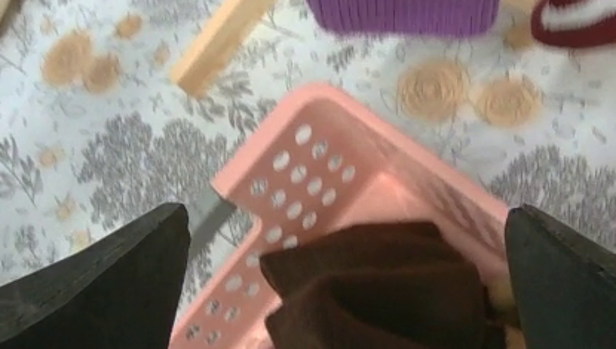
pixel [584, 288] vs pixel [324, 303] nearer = pixel [584, 288]
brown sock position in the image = [382, 321]
